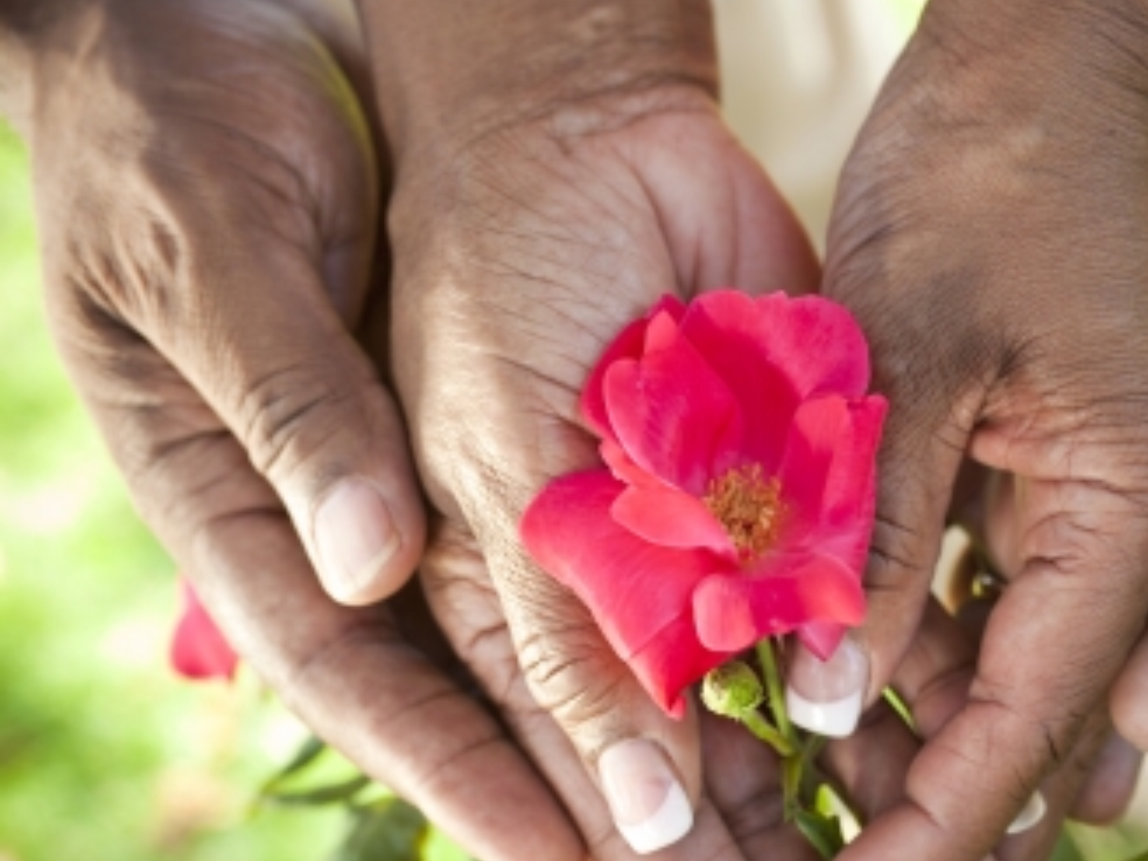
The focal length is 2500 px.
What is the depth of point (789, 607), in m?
0.309
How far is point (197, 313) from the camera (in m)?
0.364
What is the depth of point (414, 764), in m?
0.355
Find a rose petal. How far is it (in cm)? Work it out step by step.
Pixel: (614, 565)
Edge pixels: (544, 491), (691, 666)
Apparent size = sqrt((691 - 544)**2 + (666 - 491)**2) = 229 px
Actual size ~ 2.9 cm
Distance = focal length * actual size / apparent size = 2500 * 2.9 / 229 = 31.7 cm
